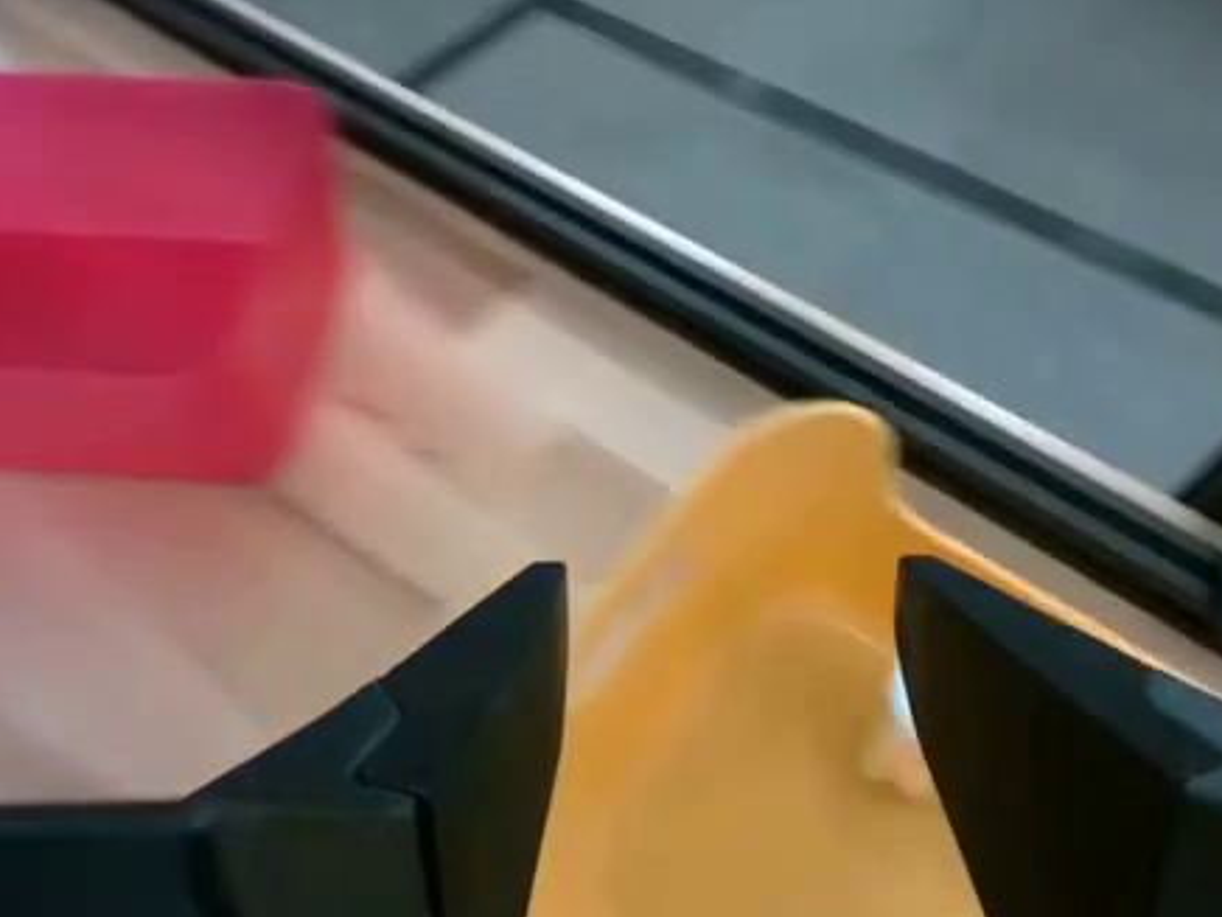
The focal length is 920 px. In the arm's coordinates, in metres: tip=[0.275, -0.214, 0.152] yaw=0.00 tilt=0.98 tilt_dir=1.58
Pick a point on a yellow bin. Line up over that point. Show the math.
Yellow bin: pixel (735, 853)
Spot straight below the gripper: (721, 874)
Error right in the picture ≈ 0.004 m
Error up in the picture ≈ 0.005 m
Picture right, in the arm's axes = (cos(yaw), sin(yaw)) = (cos(0.00), sin(0.00)) = (1.000, 0.000)
Picture up, in the arm's axes = (-sin(yaw), cos(yaw)) = (0.000, 1.000)
Move = error right × picture right + error up × picture up = 0.004 × (1.000, 0.000) + 0.005 × (0.000, 1.000) = (0.004, 0.005) m
Target = tip + move = (0.275, -0.214) + (0.004, 0.005) = (0.279, -0.209) m
Distance to move = √(0.004² + 0.005²) = 0.006 m
Already lined up (within 0.02 m)? 0.006 < 0.02, so yes
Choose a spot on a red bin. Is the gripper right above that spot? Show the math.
Red bin: pixel (57, 234)
Spot straight below the gripper: (721, 874)
Error right in the picture ≈ -0.253 m
Error up in the picture ≈ 0.230 m
Picture right, in the arm's axes = (cos(yaw), sin(yaw)) = (cos(0.00), sin(0.00)) = (1.000, 0.000)
Picture up, in the arm's axes = (-sin(yaw), cos(yaw)) = (0.000, 1.000)
Move = error right × picture right + error up × picture up = -0.253 × (1.000, 0.000) + 0.230 × (0.000, 1.000) = (-0.253, 0.230) m
Target = tip + move = (0.275, -0.214) + (-0.253, 0.230) = (0.022, 0.016) m
Distance to move = √((-0.253)² + 0.230²) = 0.342 m
Lined up (within 0.02 m)? 0.342 ≥ 0.02, so no
